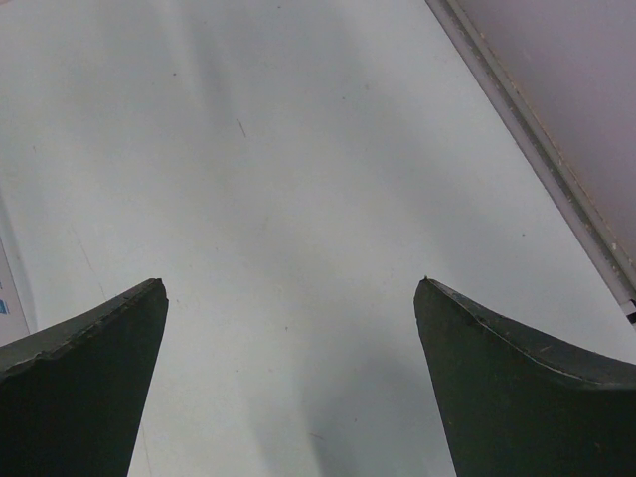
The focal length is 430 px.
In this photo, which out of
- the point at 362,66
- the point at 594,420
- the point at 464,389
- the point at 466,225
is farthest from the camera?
the point at 362,66

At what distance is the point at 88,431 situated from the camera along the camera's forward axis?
0.296ft

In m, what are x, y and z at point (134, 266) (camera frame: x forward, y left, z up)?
(0.411, 0.182, -0.028)

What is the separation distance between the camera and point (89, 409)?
0.091 m

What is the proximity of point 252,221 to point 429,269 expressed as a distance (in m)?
0.173

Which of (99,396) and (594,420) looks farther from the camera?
(99,396)

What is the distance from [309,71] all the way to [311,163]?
11.1 cm

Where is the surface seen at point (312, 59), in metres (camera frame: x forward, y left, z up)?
(0.469, 0.007, 0.197)

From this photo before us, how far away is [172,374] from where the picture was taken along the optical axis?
380 millimetres

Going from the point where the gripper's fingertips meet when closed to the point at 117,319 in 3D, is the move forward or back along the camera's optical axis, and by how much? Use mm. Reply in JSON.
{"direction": "back", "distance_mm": 44}

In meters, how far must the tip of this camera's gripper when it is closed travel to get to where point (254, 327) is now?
0.252

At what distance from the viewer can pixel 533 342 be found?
0.302ft

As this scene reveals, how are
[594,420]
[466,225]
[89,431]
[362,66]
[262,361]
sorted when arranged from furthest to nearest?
[362,66], [466,225], [262,361], [89,431], [594,420]

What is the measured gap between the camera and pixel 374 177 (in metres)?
0.424

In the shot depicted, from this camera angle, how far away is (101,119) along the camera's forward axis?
46.3 cm

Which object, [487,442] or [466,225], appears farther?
[466,225]

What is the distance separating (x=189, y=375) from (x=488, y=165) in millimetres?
343

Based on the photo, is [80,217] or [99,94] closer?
[80,217]

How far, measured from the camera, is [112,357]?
0.102 metres

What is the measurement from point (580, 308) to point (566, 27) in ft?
0.806

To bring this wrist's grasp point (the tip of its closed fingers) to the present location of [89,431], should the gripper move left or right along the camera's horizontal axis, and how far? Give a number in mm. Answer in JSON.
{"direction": "left", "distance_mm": 40}

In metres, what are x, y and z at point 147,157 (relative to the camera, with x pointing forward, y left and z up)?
(0.446, 0.183, 0.086)

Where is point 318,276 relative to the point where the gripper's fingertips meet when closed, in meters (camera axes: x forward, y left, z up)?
(0.249, -0.010, -0.018)

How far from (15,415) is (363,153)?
1.295ft

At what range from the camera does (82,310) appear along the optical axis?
401 millimetres

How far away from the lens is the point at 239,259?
407mm

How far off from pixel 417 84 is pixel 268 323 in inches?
11.31
